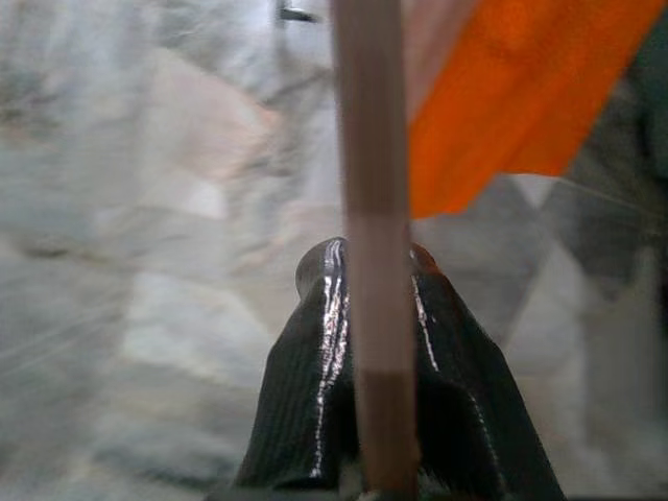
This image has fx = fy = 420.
1. How far back from the lens is pixel <582, 296>?
0.847 m
2. Estimate, in the real 3D scene, the distance from pixel <46, 302> to pixel <579, 304>.
1.016 m
3. Is it the case that pixel <579, 304> lies farther from the camera than pixel <366, 74>?
Yes
4. How far is pixel <563, 287> away from pixel <366, 74>?
0.910 m
5. What is the depth value of pixel <81, 161>?
0.828 m
6. At what distance from the camera does pixel <46, 302> appear?
0.763 m
